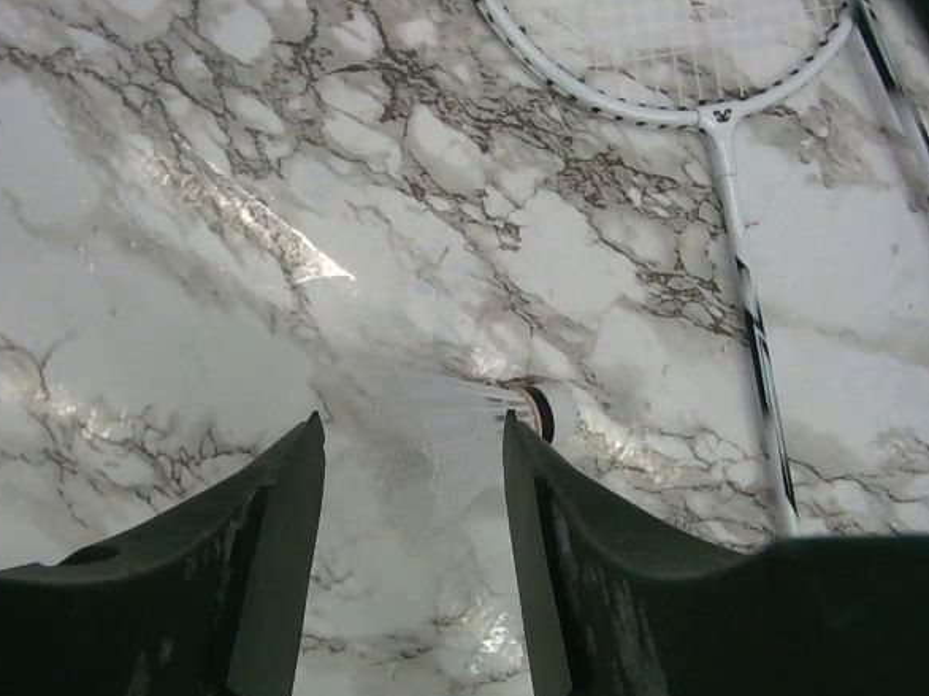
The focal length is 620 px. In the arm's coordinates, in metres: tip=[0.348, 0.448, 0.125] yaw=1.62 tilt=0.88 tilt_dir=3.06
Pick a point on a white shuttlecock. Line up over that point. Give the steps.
White shuttlecock: pixel (438, 422)
Where the gripper would land: (382, 403)
Error right in the image ≈ 0.024 m
Error up in the image ≈ -0.008 m
Image right, in the arm's axes = (cos(yaw), sin(yaw)) = (cos(1.62), sin(1.62)) = (-0.049, 0.999)
Image up, in the arm's axes = (-sin(yaw), cos(yaw)) = (-0.999, -0.049)
Move = error right · image right + error up · image up = 0.024 · (-0.049, 0.999) + (-0.008) · (-0.999, -0.049) = (0.007, 0.024) m
Target = tip + move = (0.348, 0.448) + (0.007, 0.024) = (0.355, 0.472) m
Distance to move = √(0.007² + 0.024²) = 0.025 m
Lined up before the move (within 0.02 m)? 0.025 ≥ 0.02, so no
